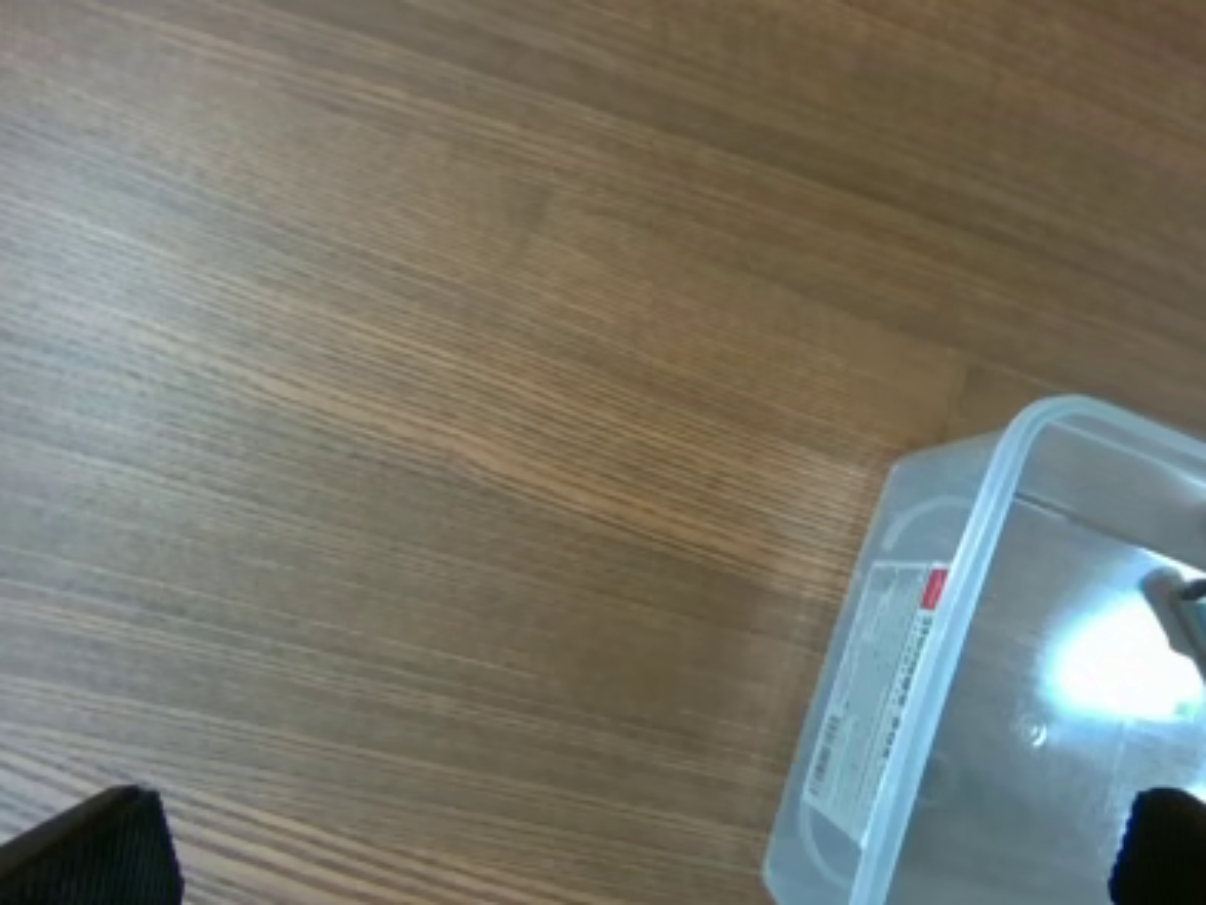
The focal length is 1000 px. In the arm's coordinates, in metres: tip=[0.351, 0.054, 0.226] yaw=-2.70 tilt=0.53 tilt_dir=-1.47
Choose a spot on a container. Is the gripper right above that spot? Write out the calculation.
Container: at (1010, 706)
Spot straight below the gripper: (511, 614)
Offset right in the picture: about 0.183 m
Offset up in the picture: about -0.037 m
Picture right, in the arm's axes = (cos(yaw), sin(yaw)) = (cos(-2.70), sin(-2.70)) = (-0.904, -0.427)
Picture up, in the arm's axes = (-sin(yaw), cos(yaw)) = (0.427, -0.904)
Move = offset right * picture right + offset up * picture up = 0.183 * (-0.904, -0.427) + (-0.037) * (0.427, -0.904) = (-0.181, -0.045) m
Goal = tip + move = (0.351, 0.054) + (-0.181, -0.045) = (0.170, 0.009) m
Distance to move = sqrt((-0.181)^2 + (-0.045)^2) = 0.187 m
Lined up (within 0.02 m)? 0.187 >= 0.02, so no
